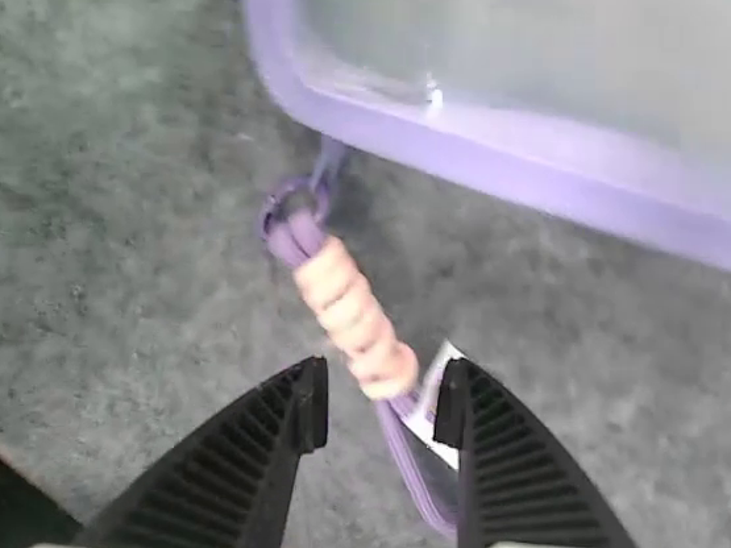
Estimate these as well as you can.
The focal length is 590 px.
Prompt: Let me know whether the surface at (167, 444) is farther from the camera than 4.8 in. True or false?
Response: true

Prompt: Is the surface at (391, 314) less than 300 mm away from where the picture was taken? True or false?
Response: true

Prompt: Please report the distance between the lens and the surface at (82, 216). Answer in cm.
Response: Its depth is about 16.1 cm.

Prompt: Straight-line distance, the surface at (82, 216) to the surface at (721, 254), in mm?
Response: Just about 173 mm.

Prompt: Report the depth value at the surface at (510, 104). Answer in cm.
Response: Roughly 14.8 cm.

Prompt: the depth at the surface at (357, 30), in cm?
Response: About 14.2 cm.

